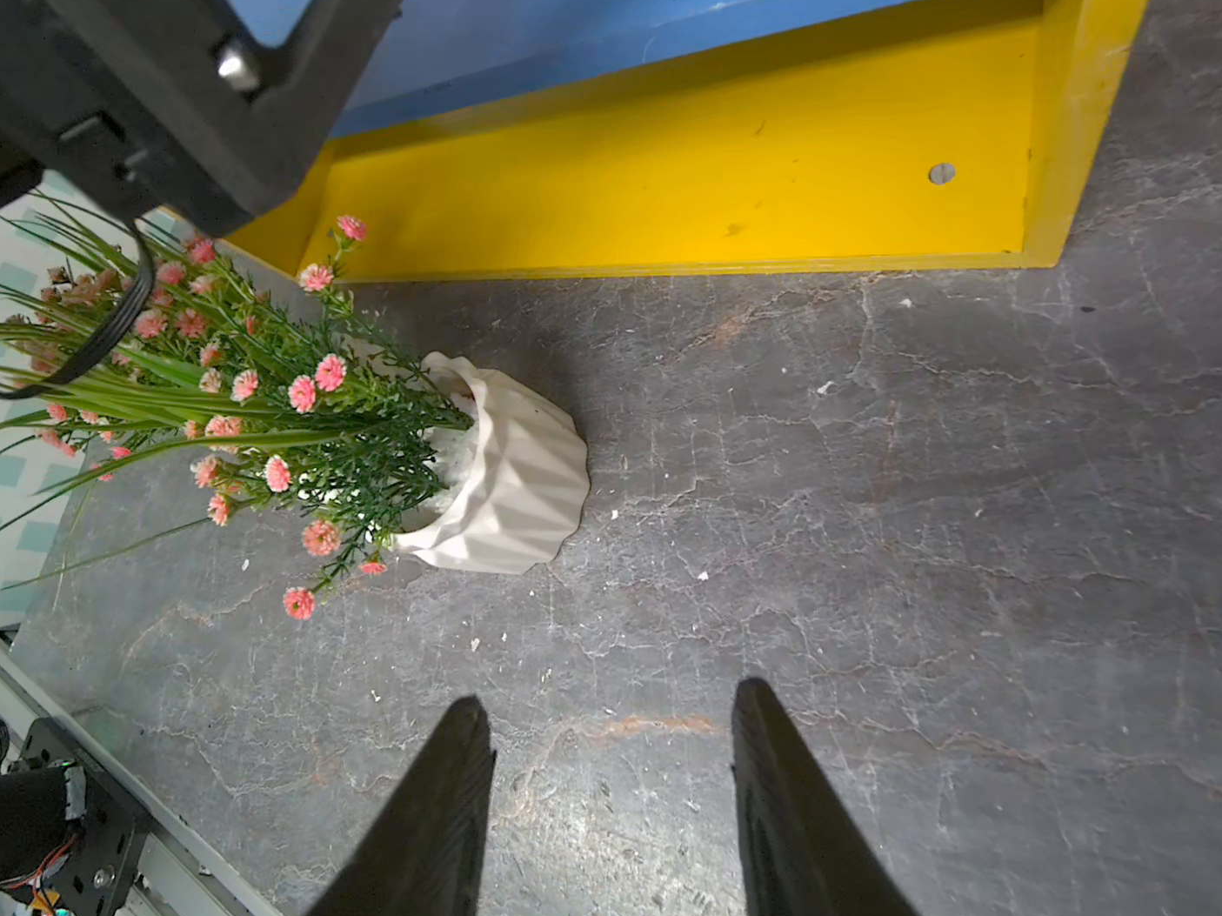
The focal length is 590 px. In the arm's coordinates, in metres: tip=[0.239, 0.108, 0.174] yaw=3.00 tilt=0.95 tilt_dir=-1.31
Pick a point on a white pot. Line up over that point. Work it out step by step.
White pot: pixel (510, 518)
Spot straight below the gripper: (799, 698)
Error right in the image ≈ -0.106 m
Error up in the image ≈ 0.066 m
Image right, in the arm's axes = (cos(yaw), sin(yaw)) = (cos(3.00), sin(3.00)) = (-0.990, 0.141)
Image up, in the arm's axes = (-sin(yaw), cos(yaw)) = (-0.141, -0.990)
Move = error right * image right + error up * image up = -0.106 * (-0.990, 0.141) + 0.066 * (-0.141, -0.990) = (0.096, -0.080) m
New position = tip + move = (0.239, 0.108) + (0.096, -0.080) = (0.335, 0.028) m
Length of the move = sqrt(0.096^2 + (-0.080)^2) = 0.125 m
Lined up before the move (within 0.02 m)? 0.125 >= 0.02, so no
